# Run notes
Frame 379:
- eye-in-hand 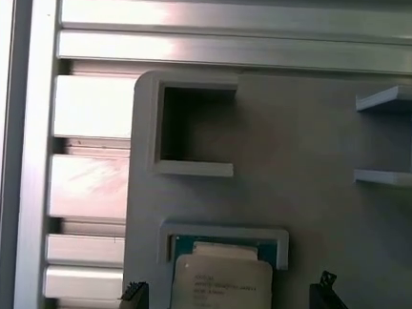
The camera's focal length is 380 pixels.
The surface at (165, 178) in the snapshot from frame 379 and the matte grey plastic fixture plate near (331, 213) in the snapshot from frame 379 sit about 0.081 meters from each other.
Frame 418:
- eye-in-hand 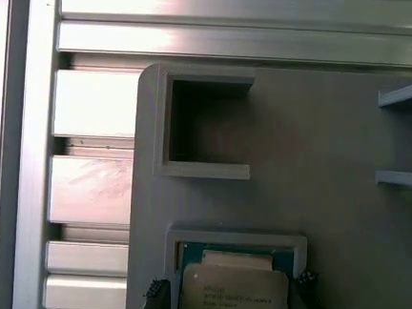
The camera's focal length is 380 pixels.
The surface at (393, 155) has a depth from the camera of 0.168 meters.
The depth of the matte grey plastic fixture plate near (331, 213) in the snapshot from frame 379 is 0.181 meters.
